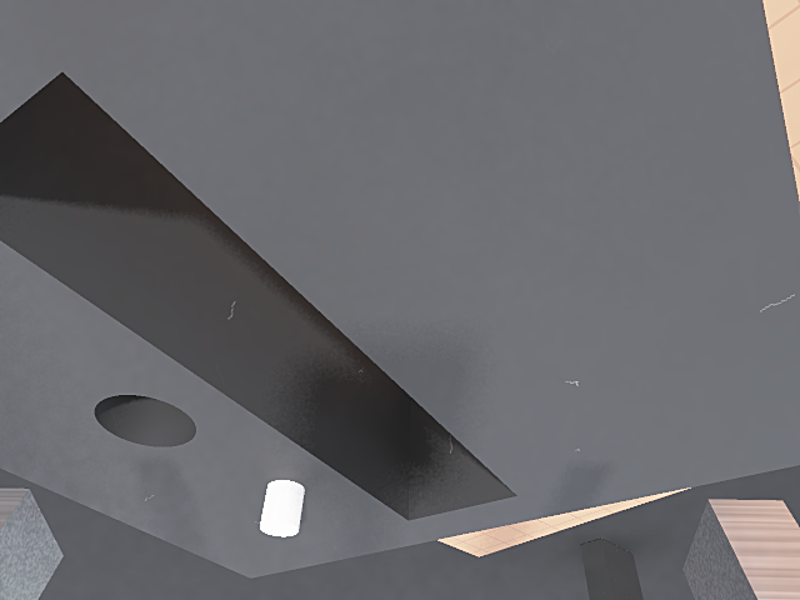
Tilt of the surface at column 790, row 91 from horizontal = 0°
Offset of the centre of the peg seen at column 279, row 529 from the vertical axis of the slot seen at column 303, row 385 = 5.8 cm
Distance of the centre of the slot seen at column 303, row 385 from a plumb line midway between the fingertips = 2.8 cm
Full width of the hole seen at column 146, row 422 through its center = 2.6 cm
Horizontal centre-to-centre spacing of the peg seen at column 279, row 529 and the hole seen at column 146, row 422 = 4.9 cm
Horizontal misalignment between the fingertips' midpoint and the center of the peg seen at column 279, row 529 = 8.3 cm
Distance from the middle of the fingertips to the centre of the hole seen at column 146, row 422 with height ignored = 7.4 cm
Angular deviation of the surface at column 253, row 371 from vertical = 0°
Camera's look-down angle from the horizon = 43°
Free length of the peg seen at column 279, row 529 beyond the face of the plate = 1.3 cm
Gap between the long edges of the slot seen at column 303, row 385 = 3.9 cm
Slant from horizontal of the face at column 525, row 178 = 0°
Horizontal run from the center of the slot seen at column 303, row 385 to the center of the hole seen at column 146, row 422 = 4.8 cm
